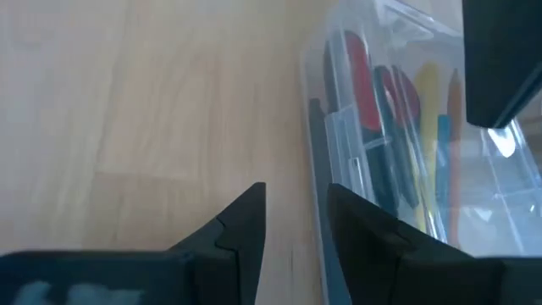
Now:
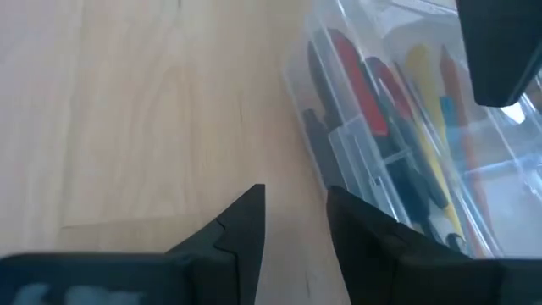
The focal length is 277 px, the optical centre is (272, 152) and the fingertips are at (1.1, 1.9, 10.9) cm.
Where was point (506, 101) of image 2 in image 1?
[494, 122]
